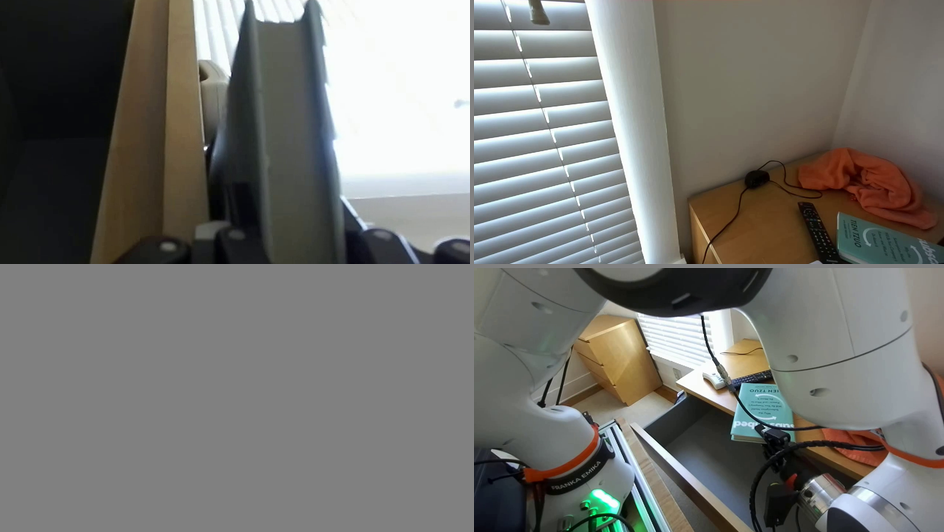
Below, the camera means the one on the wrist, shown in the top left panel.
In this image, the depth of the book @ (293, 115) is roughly 6.1 inches.
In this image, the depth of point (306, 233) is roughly 5.6 inches.
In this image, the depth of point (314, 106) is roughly 6.2 inches.
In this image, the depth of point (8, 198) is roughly 22.8 inches.
